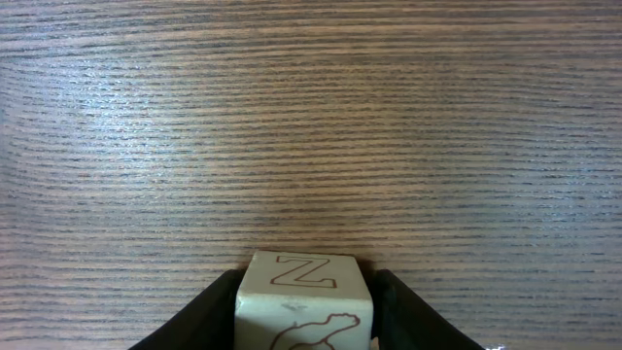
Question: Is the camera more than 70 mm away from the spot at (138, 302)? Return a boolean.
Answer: true

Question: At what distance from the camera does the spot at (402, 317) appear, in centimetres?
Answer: approx. 6.9 cm

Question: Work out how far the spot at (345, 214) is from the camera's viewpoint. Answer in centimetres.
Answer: approx. 9.7 cm

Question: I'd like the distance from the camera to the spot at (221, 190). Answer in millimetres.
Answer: approx. 96 mm

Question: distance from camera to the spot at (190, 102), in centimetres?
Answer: approx. 9.4 cm

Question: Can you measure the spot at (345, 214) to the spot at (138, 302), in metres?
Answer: approx. 0.072 m

